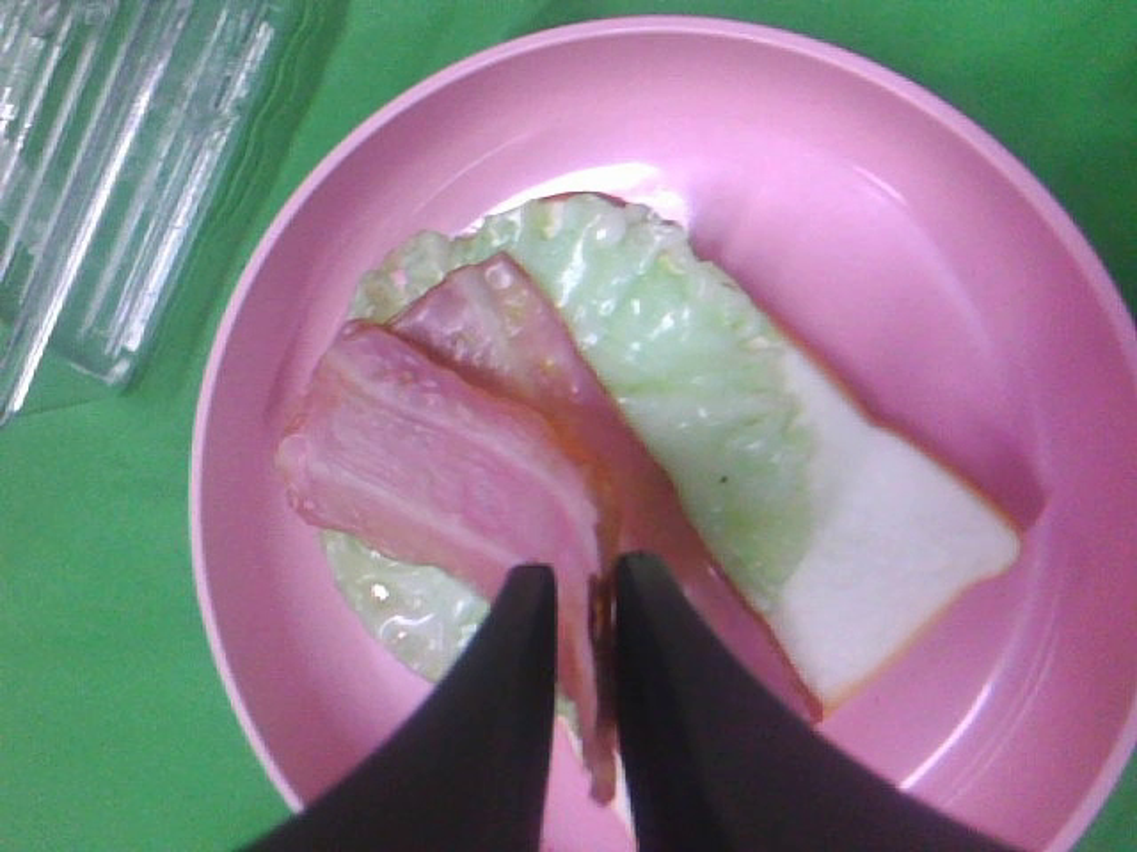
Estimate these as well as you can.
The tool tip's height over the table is 10.1 cm.
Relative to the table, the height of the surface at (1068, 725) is 2.5 cm.
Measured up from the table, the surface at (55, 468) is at 0.0 cm.
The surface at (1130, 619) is 2.9 cm above the table.
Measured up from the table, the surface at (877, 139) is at 1.8 cm.
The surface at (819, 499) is 2.2 cm above the table.
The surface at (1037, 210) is 3.0 cm above the table.
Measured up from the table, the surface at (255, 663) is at 2.6 cm.
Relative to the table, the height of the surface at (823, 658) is 2.3 cm.
